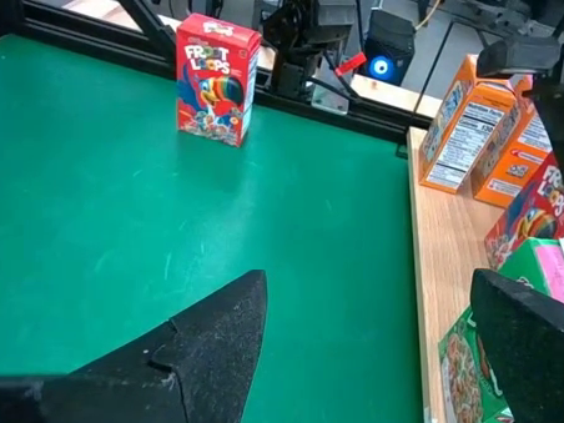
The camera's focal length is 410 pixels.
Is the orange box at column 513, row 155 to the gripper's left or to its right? right
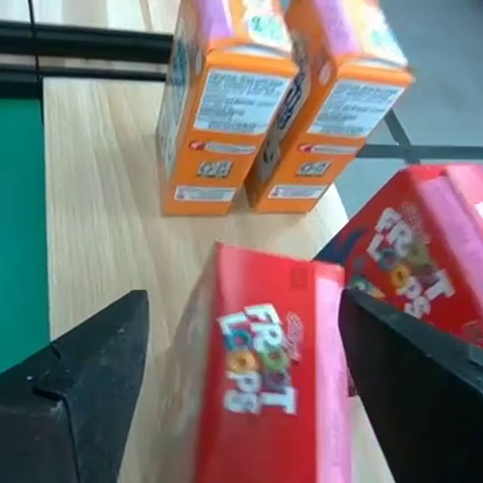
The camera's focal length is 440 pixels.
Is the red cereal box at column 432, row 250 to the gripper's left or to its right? right
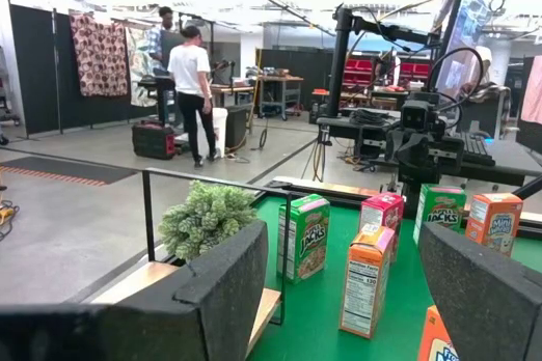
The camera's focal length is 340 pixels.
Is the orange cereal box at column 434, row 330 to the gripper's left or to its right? right
